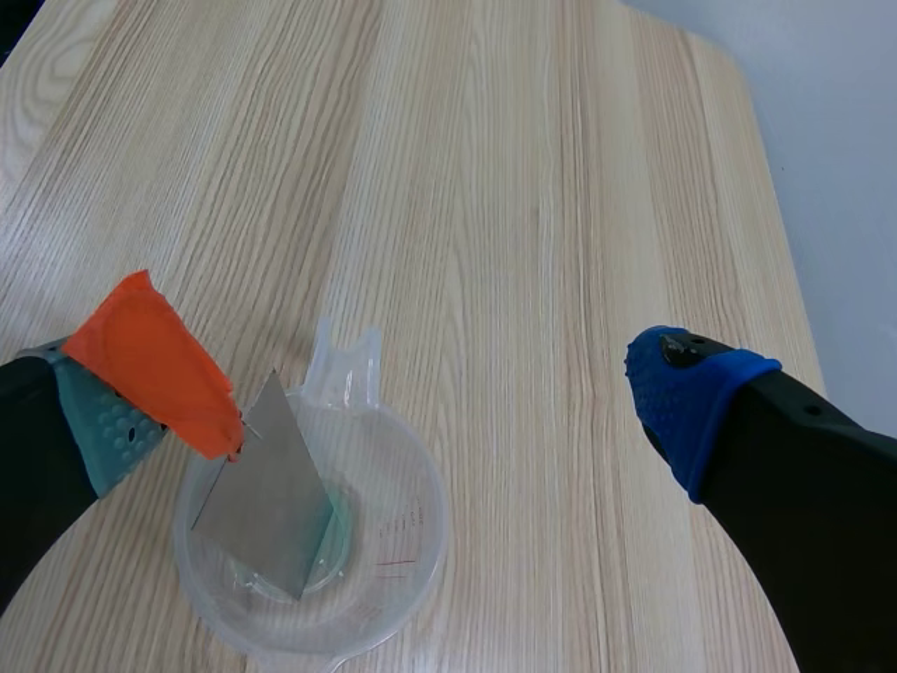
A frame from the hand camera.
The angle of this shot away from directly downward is 31 degrees.
